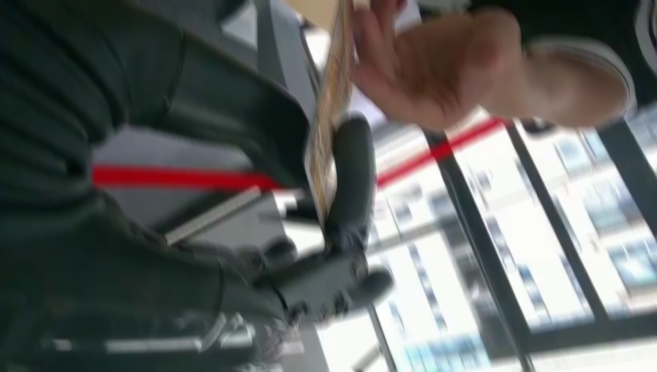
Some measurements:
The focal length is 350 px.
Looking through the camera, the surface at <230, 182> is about 108 cm away.
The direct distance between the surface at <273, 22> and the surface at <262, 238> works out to 250 cm.
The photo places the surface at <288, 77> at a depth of 144 cm.
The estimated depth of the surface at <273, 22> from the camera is 148 cm.
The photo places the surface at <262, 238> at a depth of 360 cm.
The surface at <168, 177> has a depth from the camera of 93 cm.
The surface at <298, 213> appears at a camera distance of 125 cm.
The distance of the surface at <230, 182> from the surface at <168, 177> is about 20 cm.
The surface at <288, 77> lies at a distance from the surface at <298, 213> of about 59 cm.
